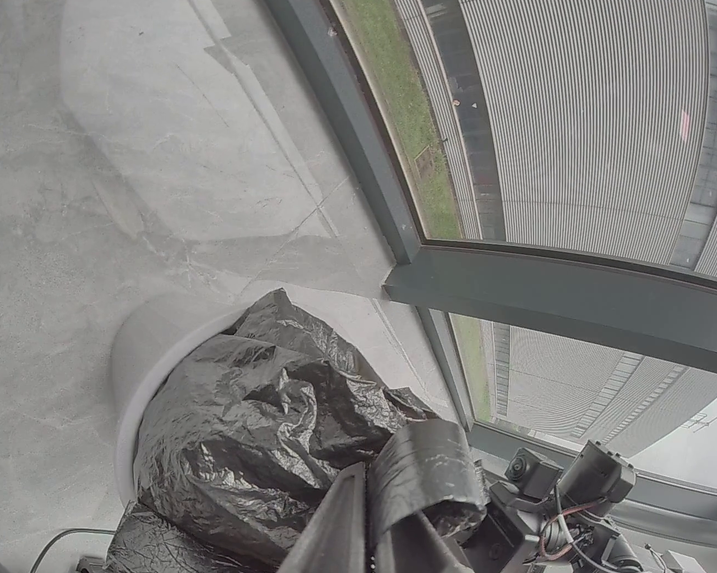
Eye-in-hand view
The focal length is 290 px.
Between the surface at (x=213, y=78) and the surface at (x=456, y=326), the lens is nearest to the surface at (x=213, y=78).
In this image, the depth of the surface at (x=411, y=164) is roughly 59.9 centimeters.
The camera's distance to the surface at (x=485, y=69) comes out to 37.1 centimeters.
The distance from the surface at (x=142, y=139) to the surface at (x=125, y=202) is 8.1 centimeters.
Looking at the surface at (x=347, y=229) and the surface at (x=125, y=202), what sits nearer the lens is the surface at (x=125, y=202).
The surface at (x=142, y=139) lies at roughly 28.2 centimeters from the camera.
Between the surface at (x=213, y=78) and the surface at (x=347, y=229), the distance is 35.7 centimeters.
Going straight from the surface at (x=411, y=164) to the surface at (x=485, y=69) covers 25.5 centimeters.
